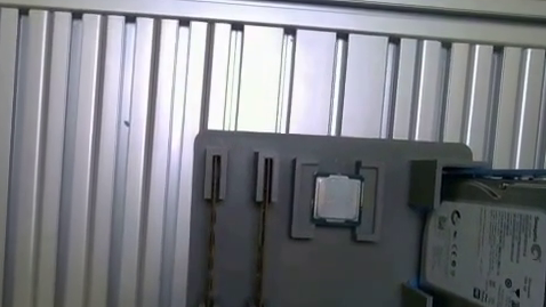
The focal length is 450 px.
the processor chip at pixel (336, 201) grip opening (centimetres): 3.4
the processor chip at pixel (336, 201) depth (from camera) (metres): 0.320
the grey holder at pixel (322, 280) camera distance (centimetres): 33.5
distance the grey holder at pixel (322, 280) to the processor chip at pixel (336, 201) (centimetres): 6.1
